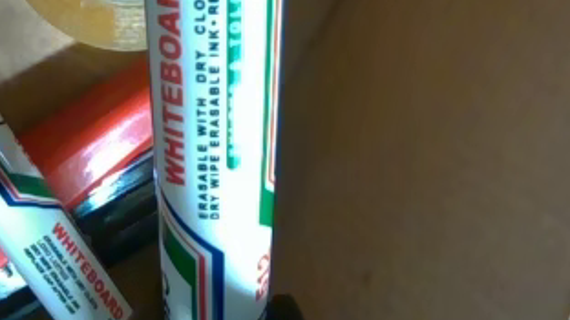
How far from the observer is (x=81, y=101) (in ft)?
0.449

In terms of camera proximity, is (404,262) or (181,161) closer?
(181,161)

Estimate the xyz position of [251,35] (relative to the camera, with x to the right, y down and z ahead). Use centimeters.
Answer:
(-0.4, -1.3, 6.2)

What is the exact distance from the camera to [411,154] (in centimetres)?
13.3

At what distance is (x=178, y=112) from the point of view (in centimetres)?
6.5

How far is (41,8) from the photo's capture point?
4.65 inches

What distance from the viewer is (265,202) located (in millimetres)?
72

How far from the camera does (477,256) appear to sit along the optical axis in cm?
11.4

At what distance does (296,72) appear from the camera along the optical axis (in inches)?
6.68

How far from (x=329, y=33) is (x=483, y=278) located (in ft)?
0.266

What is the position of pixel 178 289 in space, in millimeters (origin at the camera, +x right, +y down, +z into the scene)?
(-14, 16, 74)

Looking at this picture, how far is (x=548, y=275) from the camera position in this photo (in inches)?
4.14

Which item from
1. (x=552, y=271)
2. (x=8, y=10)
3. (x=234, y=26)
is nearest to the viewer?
(x=234, y=26)

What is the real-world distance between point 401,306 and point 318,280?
22 mm

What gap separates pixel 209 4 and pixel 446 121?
81 mm

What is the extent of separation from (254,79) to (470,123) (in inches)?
2.86

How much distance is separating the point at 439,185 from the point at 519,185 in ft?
0.053

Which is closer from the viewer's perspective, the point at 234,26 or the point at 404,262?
the point at 234,26

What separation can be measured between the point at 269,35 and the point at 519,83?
0.073 m

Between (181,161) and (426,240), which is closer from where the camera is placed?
(181,161)

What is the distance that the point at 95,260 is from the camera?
0.124 m

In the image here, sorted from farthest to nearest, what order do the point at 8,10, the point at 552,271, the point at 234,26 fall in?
1. the point at 8,10
2. the point at 552,271
3. the point at 234,26

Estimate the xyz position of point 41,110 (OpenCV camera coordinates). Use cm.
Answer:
(-6.0, -1.2, 13.8)
